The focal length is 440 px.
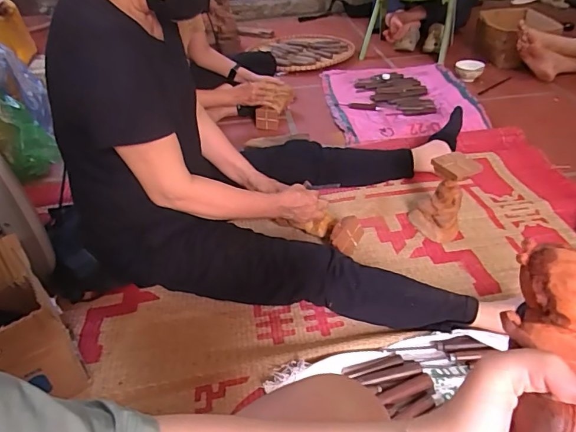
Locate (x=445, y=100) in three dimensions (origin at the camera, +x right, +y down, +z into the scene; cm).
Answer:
(56.4, -41.4, 155.8)

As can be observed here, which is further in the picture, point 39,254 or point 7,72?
point 7,72

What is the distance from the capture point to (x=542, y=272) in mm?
268

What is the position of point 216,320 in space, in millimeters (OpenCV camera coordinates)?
(-139, 203, 850)

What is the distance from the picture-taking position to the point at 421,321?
77.5cm

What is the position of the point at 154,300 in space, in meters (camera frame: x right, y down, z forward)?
(-0.274, 0.172, 0.893)

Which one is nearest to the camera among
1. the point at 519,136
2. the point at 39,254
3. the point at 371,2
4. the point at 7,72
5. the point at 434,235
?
the point at 39,254

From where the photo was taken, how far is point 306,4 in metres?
2.590

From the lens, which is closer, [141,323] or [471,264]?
[141,323]

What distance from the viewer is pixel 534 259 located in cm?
27.4

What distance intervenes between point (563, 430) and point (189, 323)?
714mm

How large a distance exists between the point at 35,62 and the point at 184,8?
3.869 ft

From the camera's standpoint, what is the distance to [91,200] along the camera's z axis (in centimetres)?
81.8

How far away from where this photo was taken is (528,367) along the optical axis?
0.746ft

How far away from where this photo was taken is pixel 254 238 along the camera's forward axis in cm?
87.8

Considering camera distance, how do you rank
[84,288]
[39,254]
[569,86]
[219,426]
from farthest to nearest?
[569,86], [84,288], [39,254], [219,426]

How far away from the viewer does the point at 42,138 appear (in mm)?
1270

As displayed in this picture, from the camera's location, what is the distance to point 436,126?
139.3cm

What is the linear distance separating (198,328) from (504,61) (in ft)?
5.628

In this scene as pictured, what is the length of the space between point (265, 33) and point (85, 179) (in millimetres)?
1695

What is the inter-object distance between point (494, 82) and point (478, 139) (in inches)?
20.83

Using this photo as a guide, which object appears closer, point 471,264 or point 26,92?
point 471,264

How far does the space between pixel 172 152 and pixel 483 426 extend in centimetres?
60.2
